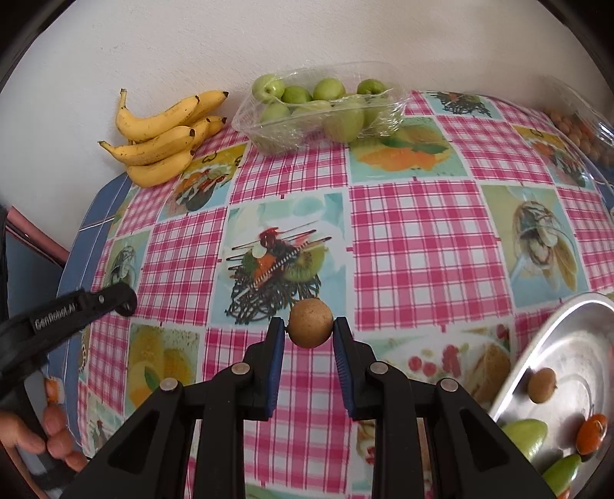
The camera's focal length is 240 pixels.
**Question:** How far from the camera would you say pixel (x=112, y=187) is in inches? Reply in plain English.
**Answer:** Measured from the camera, pixel (x=112, y=187) is 16.4 inches away.

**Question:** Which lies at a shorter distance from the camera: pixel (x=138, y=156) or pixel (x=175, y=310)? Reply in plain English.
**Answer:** The nearer to the camera, of pixel (x=138, y=156) and pixel (x=175, y=310), is pixel (x=175, y=310).

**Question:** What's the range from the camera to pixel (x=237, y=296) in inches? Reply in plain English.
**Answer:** Along the camera's viewing axis, pixel (x=237, y=296) is 7.4 inches out.

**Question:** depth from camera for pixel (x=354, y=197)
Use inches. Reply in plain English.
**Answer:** In camera coordinates, pixel (x=354, y=197) has a depth of 7.7 inches.

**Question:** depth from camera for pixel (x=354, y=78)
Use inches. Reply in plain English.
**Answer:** In camera coordinates, pixel (x=354, y=78) has a depth of 9.3 inches.

